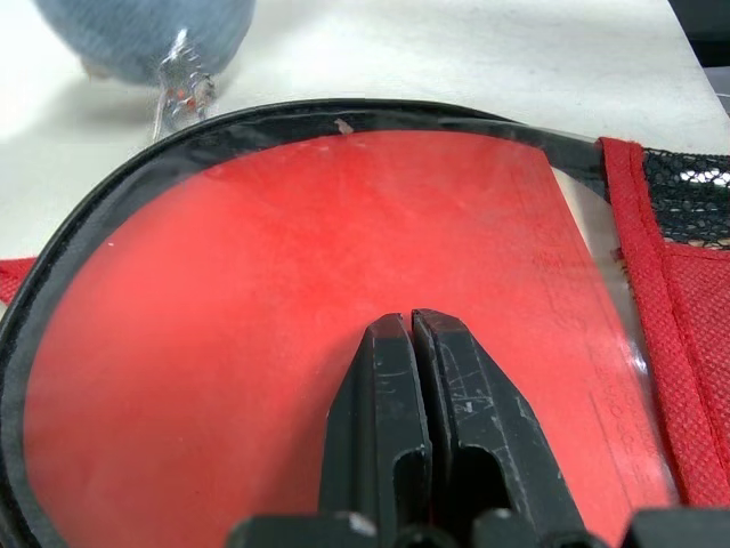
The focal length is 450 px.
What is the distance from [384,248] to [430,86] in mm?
110

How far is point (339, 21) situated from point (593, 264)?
0.190 meters

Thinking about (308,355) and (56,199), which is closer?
(308,355)

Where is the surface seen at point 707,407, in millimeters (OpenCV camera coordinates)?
(76, 29, 97)

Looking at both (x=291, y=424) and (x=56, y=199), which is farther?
(x=56, y=199)

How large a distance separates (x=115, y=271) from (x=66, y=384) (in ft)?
0.104

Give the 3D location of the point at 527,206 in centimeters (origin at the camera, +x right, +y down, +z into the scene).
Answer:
(4.9, -2.1, 13.4)

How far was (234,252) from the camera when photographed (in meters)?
0.123

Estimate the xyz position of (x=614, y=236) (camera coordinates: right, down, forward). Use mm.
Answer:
(72, -11, 128)

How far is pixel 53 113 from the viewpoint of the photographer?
18.5 cm

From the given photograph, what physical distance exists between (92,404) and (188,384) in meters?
0.021

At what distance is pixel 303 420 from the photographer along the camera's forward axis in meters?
0.096

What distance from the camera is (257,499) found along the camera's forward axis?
0.087 metres

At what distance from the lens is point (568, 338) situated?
0.347 ft

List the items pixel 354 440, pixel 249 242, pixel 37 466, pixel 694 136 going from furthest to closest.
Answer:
1. pixel 694 136
2. pixel 249 242
3. pixel 37 466
4. pixel 354 440

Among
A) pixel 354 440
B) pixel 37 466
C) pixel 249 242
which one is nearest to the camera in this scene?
pixel 354 440

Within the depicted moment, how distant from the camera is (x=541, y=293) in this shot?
0.374ft

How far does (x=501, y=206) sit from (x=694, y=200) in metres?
0.062

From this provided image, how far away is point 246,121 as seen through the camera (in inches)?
5.97

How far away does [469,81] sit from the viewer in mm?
201

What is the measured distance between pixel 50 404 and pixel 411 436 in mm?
85

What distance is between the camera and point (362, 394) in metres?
0.069

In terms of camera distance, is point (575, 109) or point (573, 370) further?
point (575, 109)
